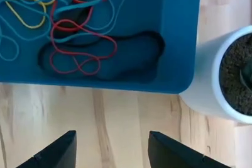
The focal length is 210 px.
alignment offset from the gripper's centerline to the white plant pot @ <239, 76> (cm; positive means left and up):
[-12.8, 1.5]
forward gap from the fingertips along the gripper's pointing direction to the white plant pot @ <239, 76> (cm):
10.0
